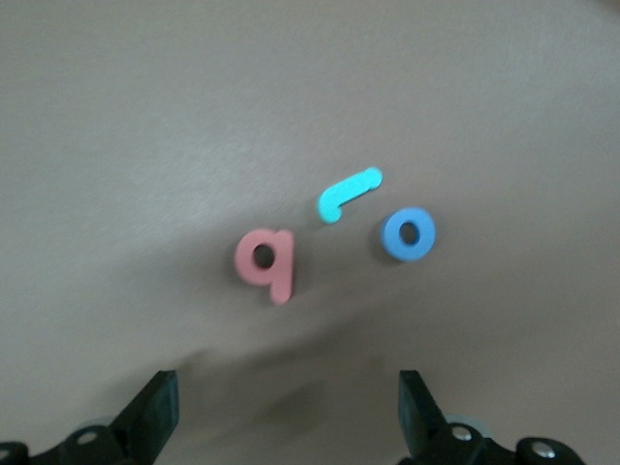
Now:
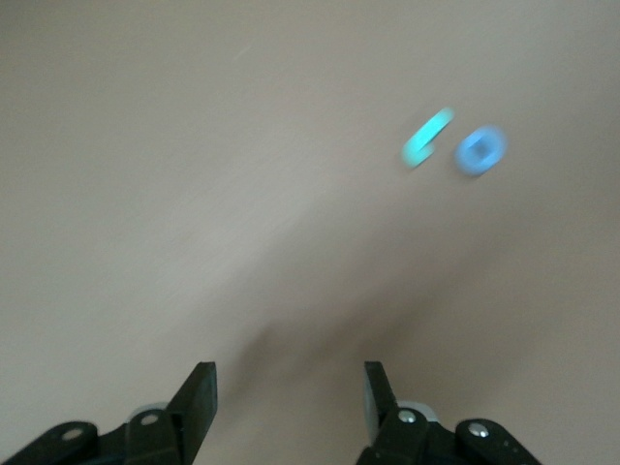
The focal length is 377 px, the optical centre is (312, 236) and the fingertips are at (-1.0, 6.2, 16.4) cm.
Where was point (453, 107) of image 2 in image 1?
[382, 170]
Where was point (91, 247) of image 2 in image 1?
out of view
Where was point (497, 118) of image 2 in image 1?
[430, 200]
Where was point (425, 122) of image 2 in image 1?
[344, 177]
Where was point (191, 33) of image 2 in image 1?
out of view
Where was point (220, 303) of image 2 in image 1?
out of view
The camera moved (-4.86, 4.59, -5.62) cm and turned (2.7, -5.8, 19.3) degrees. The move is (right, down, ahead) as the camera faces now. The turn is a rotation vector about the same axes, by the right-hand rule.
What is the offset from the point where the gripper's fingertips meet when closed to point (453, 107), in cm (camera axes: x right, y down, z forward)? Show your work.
Match in image 1: (382, 170)
Lens distortion: small
Corrected for the turn = (382, 170) rotated by (-2.7, 5.8, -19.3) degrees = (397, 161)
Parallax in x = 397 - 453 = -56 px
Pixels from centre = 397 - 312 = 85 px
Depth = (focal length · move right - pixels from centre · move ahead) / parallax = (377 · (-4.86) - 85 · (-5.62)) / (-56) = (-1832.22 - (-477.7)) / (-56) = -1354.52 / (-56) = 24.2 cm
Right of the camera ≈ 9.1 cm
Down from the camera ≈ -8.4 cm
Offset = (right, down, depth) - fingertips = (9.1, -8.4, 24.2) - (-1.0, 6.2, 16.4) = (10.1, -14.6, 7.8) cm
Is that point where the fingertips would close? no
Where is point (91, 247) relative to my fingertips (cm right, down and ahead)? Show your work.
Match in image 1: out of view, so can't triangulate
Depth ≈ 22.1 cm
Right of the camera ≈ -13.1 cm
Down from the camera ≈ 0.6 cm
Offset = (right, down, depth) - fingertips = (-13.1, 0.6, 22.1) - (-1.0, 6.2, 16.4) = (-12.1, -5.6, 5.7) cm
Is that point where the fingertips would close? no
